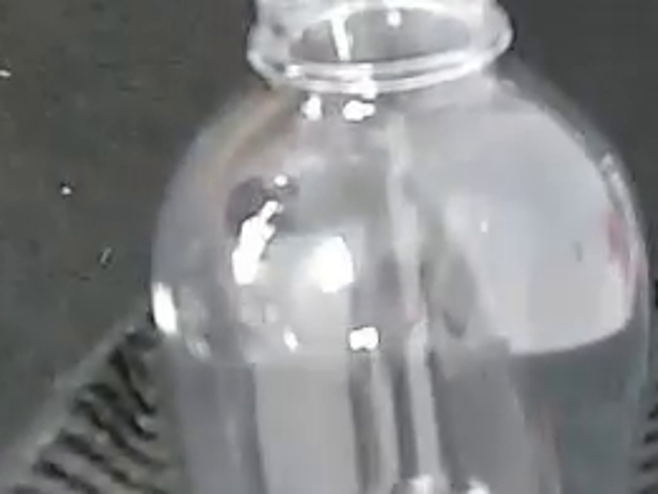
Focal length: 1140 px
Operator: distance from camera to the spot at (x=167, y=132)? Roughly is fine. Write numbers in words.
Robot: eight inches
Operator: Checking: how far is the spot at (x=51, y=56) from my camera right now? Roughly is fine. Write numbers in words.
Robot: eight inches
Operator: Quick one: depth of the spot at (x=144, y=490)? Roughly is fine. Write numbers in words.
Robot: four inches
